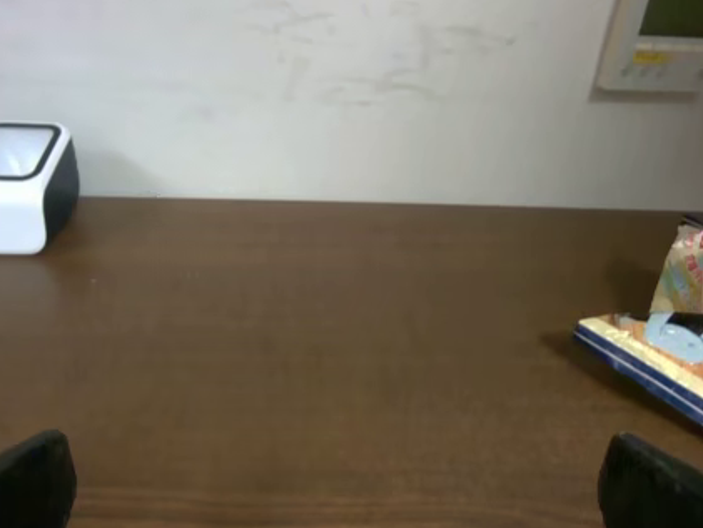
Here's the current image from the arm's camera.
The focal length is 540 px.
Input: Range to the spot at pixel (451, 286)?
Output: 485 millimetres
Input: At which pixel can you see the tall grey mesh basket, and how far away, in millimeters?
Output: tall grey mesh basket not found
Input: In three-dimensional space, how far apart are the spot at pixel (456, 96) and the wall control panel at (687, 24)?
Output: 240 millimetres
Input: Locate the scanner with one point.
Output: (10, 187)
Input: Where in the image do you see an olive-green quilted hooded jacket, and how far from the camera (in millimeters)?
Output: not in frame
